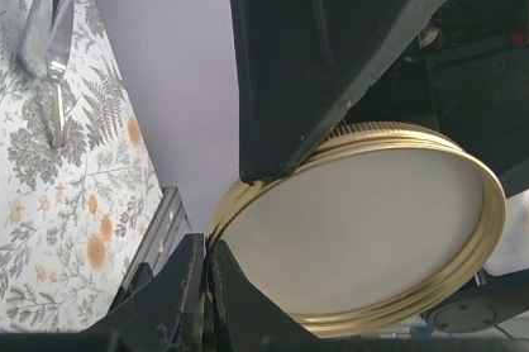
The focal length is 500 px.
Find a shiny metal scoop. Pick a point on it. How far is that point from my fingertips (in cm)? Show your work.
Where the fingertips would meet: pixel (204, 245), depth ≈ 14.9 cm
Shiny metal scoop: pixel (46, 42), depth ≈ 46.3 cm
Ahead = object depth - fingertip depth = 46.3 - 14.9 = 31.4 cm
Right of the fingertips ≈ -15.1 cm
Down from the fingertips ≈ -15.2 cm
Distance = √(ahead² + right² + down²) = √(31.4² + (-15.1)² + (-15.2)²) = 38.0 cm
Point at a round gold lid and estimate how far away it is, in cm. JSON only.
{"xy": [358, 241], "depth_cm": 16.5}
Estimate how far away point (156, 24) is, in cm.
69.2
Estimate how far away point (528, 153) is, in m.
0.19
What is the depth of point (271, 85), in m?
0.13
